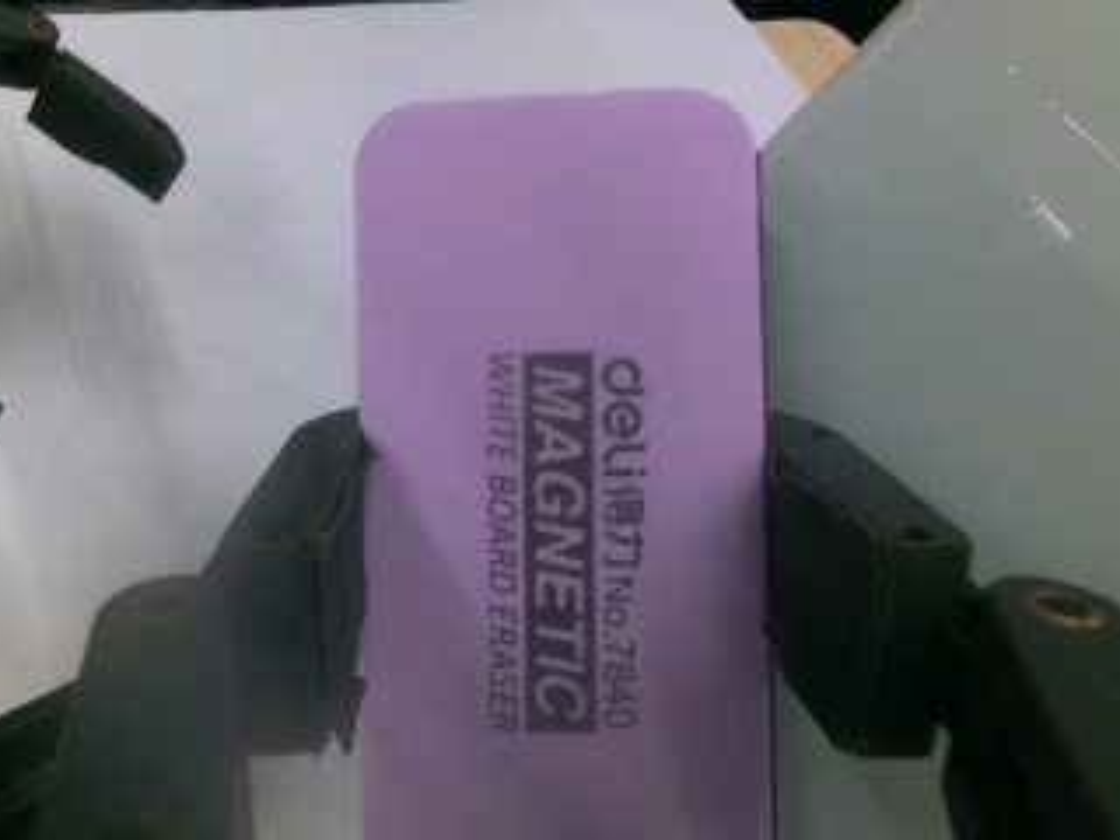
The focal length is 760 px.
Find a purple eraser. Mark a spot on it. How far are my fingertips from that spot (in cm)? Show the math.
Where the fingertips would meet: at (549, 463), depth ≈ 11.2 cm
Purple eraser: at (565, 719), depth ≈ 8.3 cm
Forward = object depth - fingertip depth = 8.3 - 11.2 = -2.9 cm
Right of the fingertips ≈ 0.0 cm
Down from the fingertips ≈ 2.6 cm
Total distance = √(forward² + right² + down²) = √((-2.9)² + 0.0² + 2.6²) = 3.9 cm
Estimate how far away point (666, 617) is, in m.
0.08
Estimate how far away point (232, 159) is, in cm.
30.3
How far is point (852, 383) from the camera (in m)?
0.10
